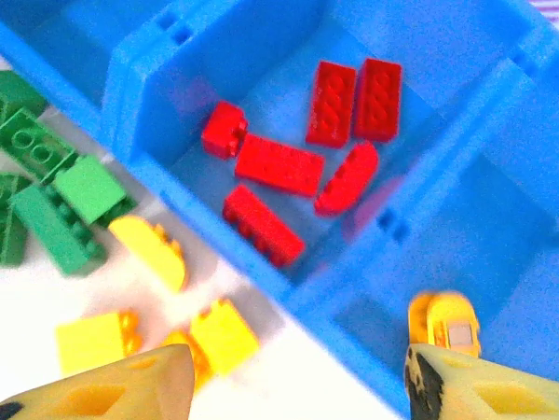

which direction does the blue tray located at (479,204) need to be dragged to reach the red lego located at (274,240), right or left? Left
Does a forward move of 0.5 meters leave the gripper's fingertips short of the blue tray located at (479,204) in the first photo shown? No
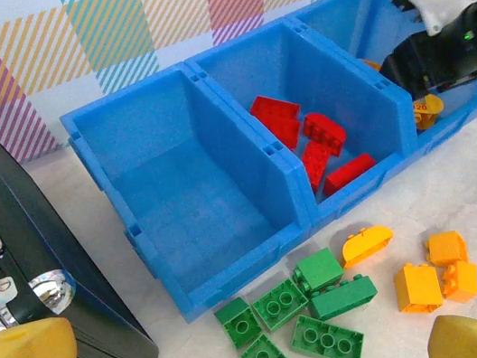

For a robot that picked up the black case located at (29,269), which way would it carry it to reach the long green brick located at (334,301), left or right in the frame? Right
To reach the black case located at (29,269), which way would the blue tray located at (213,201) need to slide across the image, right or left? Left
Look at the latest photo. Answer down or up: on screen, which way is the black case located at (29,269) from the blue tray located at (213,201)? Down
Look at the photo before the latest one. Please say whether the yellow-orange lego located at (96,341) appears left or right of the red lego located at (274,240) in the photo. Left
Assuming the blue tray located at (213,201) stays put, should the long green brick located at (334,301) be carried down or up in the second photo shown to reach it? Up
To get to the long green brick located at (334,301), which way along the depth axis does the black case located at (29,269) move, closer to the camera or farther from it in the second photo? Farther
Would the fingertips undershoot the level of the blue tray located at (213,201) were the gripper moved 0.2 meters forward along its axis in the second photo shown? Yes
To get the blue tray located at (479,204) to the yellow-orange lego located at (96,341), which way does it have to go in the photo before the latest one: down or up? Down
